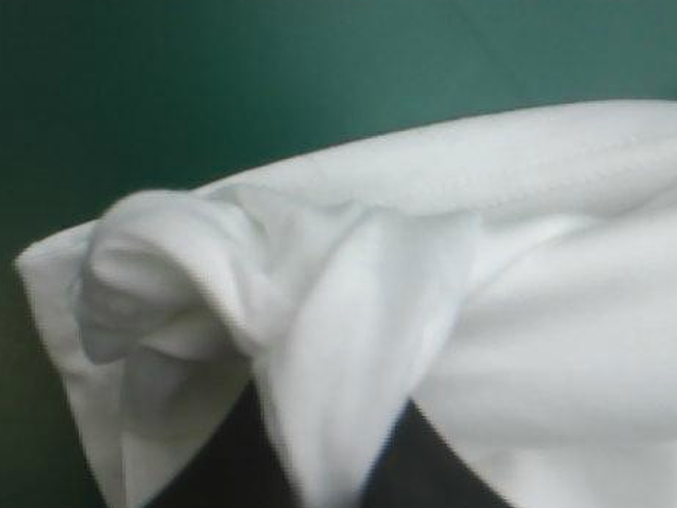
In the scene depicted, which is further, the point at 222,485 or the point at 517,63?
the point at 517,63

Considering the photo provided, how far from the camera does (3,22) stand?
149 mm

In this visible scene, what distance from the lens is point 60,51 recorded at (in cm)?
15.0

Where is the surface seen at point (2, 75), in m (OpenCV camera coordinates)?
(-0.071, -0.038, 0.150)

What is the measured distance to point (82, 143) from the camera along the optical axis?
0.501 feet

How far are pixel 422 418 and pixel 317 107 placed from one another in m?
0.083

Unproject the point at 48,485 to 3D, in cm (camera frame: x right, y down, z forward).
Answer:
(-6.5, 5.2, 16.6)

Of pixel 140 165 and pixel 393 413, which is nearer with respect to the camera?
pixel 393 413

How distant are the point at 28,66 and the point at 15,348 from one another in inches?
2.42

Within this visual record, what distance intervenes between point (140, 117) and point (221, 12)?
28 millimetres

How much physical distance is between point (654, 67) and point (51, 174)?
13.3 centimetres

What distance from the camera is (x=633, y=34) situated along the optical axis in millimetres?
157

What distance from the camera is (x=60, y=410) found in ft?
0.535

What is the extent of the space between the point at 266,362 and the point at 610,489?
0.085 metres

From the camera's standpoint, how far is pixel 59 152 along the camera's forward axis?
153 millimetres

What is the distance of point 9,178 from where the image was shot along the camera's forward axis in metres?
0.153

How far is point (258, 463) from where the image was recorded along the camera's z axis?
81 mm

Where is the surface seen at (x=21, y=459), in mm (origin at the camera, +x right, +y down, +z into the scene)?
(-71, 46, 165)

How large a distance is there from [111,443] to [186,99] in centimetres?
7.4

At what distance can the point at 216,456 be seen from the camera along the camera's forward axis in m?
0.083

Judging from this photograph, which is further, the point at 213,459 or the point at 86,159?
the point at 86,159
